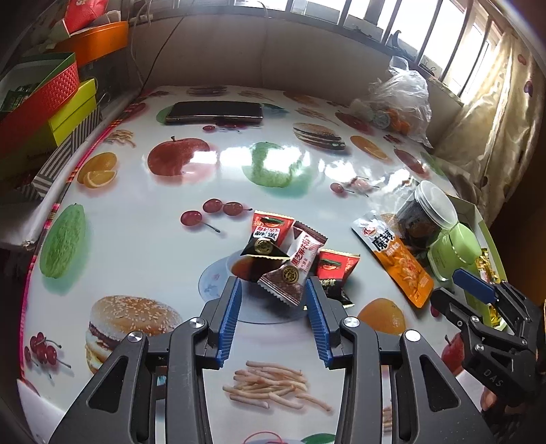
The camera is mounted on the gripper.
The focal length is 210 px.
1. In three-dimensional space, how far apart are pixel (126,259) and pixel (125,156)? Use inches. Digits only.
6.2
2. What distance is pixel (108,346) from the camera at? Use inches. Digits only.
4.2
3. What's nearer the camera in this picture, pixel (413,198) or pixel (162,242)?
pixel (162,242)
